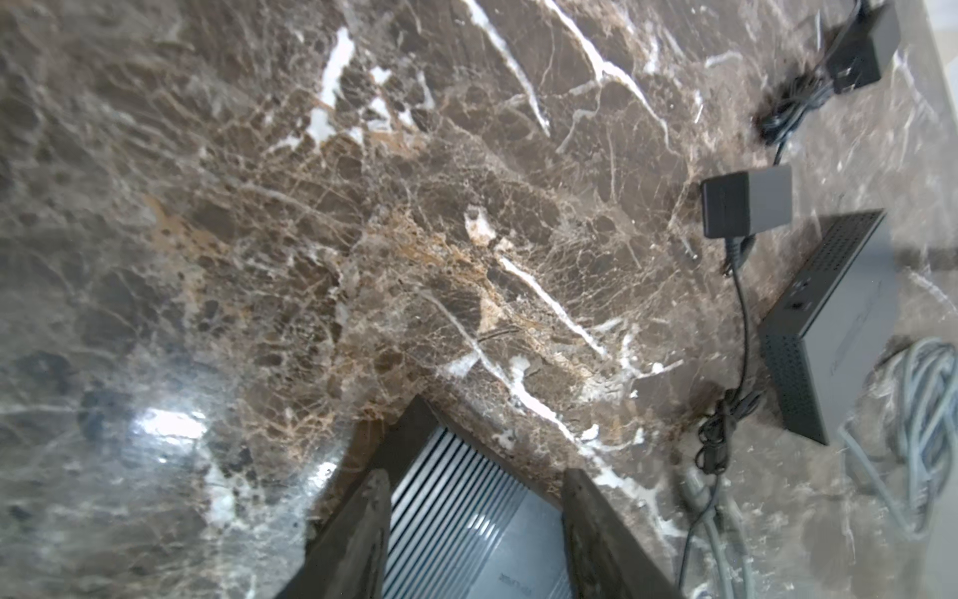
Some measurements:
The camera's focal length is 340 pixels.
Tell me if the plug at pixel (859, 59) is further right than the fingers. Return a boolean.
True
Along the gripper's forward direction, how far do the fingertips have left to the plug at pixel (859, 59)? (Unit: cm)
23.7
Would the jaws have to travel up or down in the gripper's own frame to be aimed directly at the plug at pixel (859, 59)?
up
